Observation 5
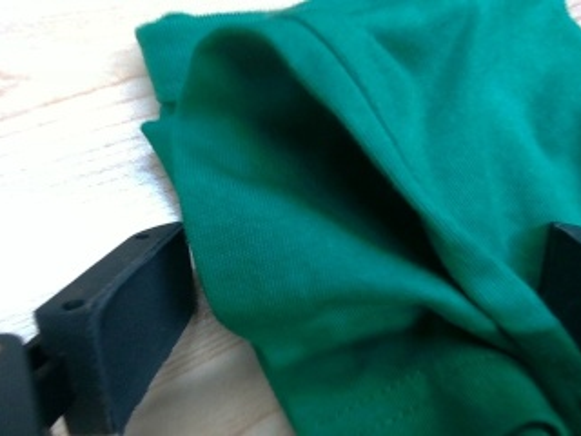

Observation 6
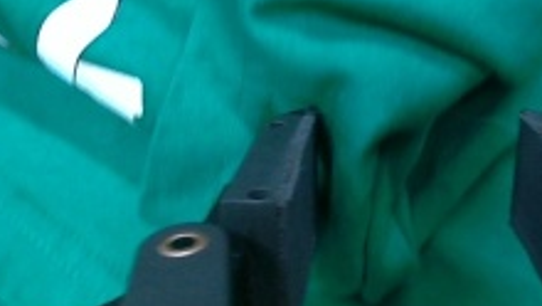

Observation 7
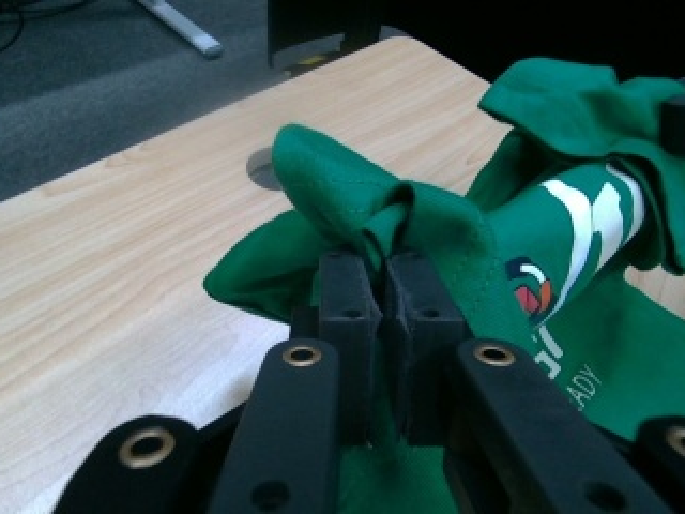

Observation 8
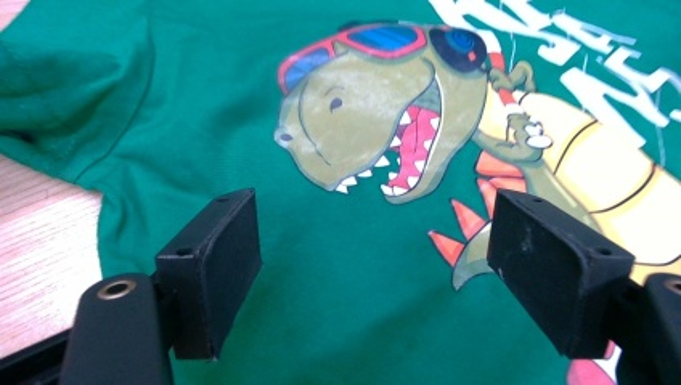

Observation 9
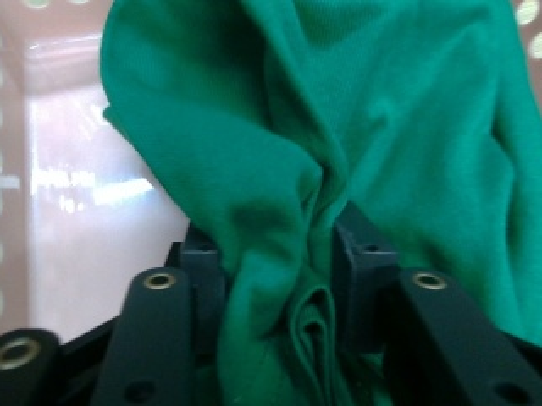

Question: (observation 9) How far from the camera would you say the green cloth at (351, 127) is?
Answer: Looks like 105 mm.

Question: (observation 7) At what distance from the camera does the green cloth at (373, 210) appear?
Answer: Maybe 108 mm.

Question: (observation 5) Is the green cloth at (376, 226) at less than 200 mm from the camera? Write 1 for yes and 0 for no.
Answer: 1

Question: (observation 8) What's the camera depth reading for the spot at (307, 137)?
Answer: Looks like 138 mm.

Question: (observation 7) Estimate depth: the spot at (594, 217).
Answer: About 166 mm from the camera.

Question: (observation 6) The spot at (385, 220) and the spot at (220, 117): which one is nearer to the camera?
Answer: The spot at (385, 220) is the nearer one.

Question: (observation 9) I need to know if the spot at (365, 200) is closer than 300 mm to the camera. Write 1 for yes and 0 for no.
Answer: 1

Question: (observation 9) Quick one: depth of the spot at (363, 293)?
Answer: It's 78 mm away.

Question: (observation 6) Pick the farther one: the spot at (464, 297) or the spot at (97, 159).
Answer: The spot at (97, 159) sits farther back.

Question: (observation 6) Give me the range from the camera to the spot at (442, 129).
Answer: Maybe 116 mm.

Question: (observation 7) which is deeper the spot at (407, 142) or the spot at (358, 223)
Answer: Farther: the spot at (407, 142)

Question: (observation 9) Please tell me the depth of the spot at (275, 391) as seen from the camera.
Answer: I'd say 82 mm.

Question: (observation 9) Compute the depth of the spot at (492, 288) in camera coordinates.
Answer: 93 mm or so.

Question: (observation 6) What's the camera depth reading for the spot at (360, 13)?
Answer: It's about 97 mm away.

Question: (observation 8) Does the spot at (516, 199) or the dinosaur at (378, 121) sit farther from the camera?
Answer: I think the dinosaur at (378, 121).

